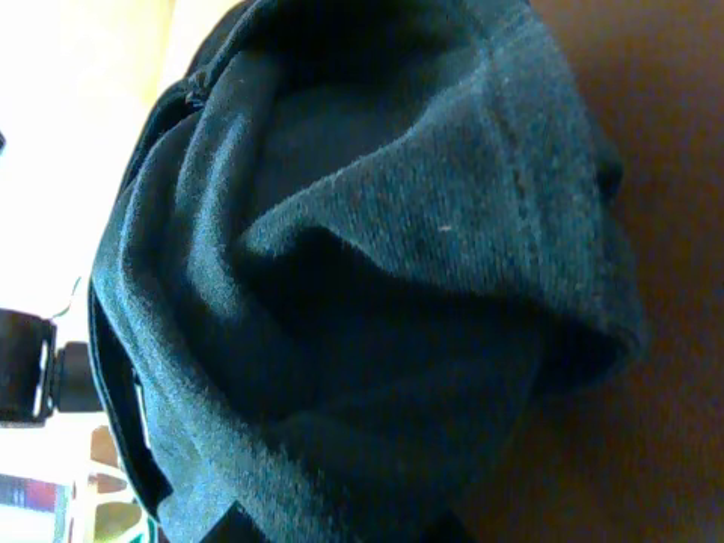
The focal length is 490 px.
How long would a straight line from the point at <717, 471> to the point at <652, 208> be? Report lengths in cm. No need to be exact.
=> 4 centimeters
Tell me the distance from the viewpoint to the point at <652, 208>. Report lengths in cm. No need to be exact.
=> 8 centimeters
Estimate the camera's range to the point at <629, 192>. Report lengths in cm. No need to be exact.
=> 8 centimeters
quick q: the point at <653, 311> under 4 centimeters from the cam? Reply YES or NO.
=> NO
What is the direct line distance between the point at <629, 192> and the point at <208, 317>? Report lengths in cm. No need to be exact.
=> 7 centimeters
